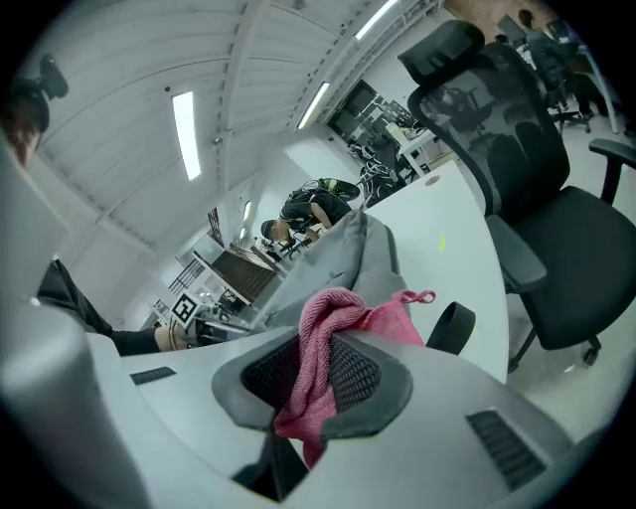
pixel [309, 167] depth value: 3.33 m.
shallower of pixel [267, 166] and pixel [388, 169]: Pixel [388, 169].
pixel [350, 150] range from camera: 4.32 m.
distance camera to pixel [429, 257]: 0.23 m.
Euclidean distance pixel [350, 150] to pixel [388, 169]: 3.61 m.
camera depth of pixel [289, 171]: 3.43 m.
